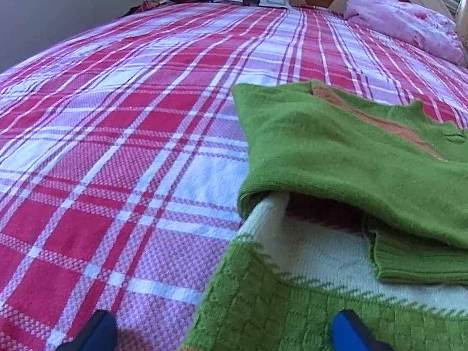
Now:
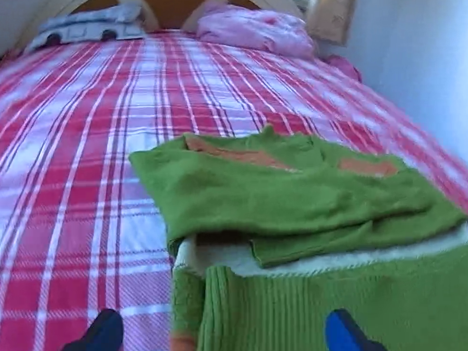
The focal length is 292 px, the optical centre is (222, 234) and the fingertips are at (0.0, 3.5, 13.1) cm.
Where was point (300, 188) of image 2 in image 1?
[451, 182]
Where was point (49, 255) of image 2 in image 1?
[83, 180]
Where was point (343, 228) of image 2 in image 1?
out of view
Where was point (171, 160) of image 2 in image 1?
[286, 100]
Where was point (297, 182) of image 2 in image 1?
[448, 173]
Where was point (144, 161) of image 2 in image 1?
[250, 95]
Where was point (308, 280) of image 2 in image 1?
[442, 324]
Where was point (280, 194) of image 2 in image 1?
[426, 180]
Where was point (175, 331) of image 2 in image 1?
[186, 347]
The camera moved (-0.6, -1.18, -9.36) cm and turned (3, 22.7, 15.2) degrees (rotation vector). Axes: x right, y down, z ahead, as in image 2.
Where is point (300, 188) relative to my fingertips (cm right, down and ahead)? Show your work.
In image 1: (451, 182)
Lens distortion: too large to triangulate
Estimated depth ~ 31.1 cm
Right of the camera ~ 8.6 cm
Down from the camera ~ -5.1 cm
Offset = (right, down, depth) - fingertips = (8.6, -5.1, 31.1) - (0.0, 3.5, 13.1) = (8.6, -8.6, 18.0) cm
Between the fingers? no
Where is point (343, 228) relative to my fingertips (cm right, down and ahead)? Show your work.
In image 1: out of view, so can't triangulate
Estimated depth ~ 27.1 cm
Right of the camera ~ 12.0 cm
Down from the camera ~ -0.6 cm
Offset = (right, down, depth) - fingertips = (12.0, -0.6, 27.1) - (0.0, 3.5, 13.1) = (12.0, -4.1, 14.0) cm
Between the fingers? no
